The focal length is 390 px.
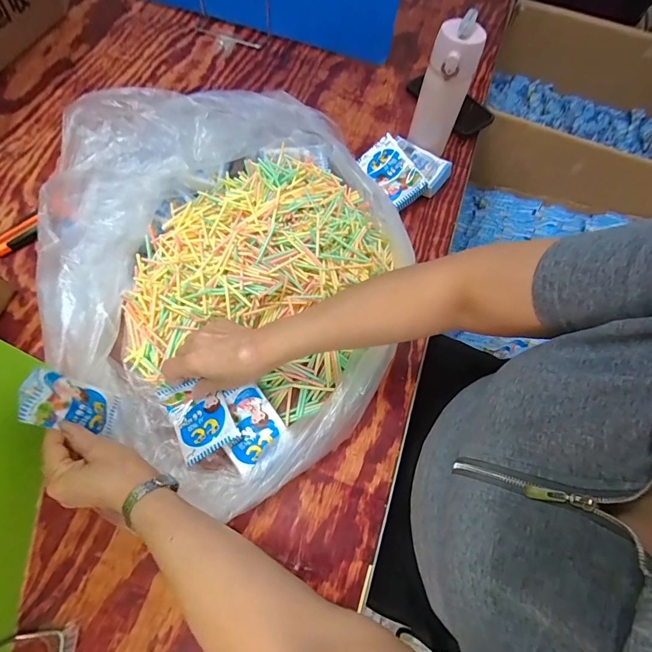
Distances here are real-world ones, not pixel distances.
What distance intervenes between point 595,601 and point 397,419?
318mm

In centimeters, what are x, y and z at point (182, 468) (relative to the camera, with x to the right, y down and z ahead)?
(-16.6, 16.4, 45.0)

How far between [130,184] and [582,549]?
587 mm

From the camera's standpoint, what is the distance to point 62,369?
451 millimetres

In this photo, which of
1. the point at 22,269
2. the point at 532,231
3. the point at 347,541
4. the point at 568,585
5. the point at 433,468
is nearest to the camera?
the point at 568,585

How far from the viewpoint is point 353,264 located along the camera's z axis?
524 mm

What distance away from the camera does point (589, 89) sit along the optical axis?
103.4cm

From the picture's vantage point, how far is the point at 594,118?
1072 mm

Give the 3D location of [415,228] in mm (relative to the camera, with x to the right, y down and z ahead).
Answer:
(142, -155, 621)

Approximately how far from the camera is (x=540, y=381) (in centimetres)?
25.7

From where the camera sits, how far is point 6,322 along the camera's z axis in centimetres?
52.9

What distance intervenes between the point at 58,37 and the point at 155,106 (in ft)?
1.684

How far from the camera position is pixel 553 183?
2.767 feet

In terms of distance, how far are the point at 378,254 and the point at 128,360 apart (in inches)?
13.99

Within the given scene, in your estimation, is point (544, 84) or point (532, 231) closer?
point (532, 231)

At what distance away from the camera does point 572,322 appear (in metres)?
0.268

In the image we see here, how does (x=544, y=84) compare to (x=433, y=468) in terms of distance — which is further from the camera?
(x=544, y=84)

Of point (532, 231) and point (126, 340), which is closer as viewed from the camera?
point (126, 340)

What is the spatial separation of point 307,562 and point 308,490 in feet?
0.239

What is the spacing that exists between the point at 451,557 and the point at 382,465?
22.2 cm

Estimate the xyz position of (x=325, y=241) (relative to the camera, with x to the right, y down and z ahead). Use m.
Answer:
(-0.001, -0.114, 0.528)

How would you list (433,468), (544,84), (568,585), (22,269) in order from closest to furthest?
(568,585) < (433,468) < (22,269) < (544,84)

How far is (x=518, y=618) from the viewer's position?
203mm
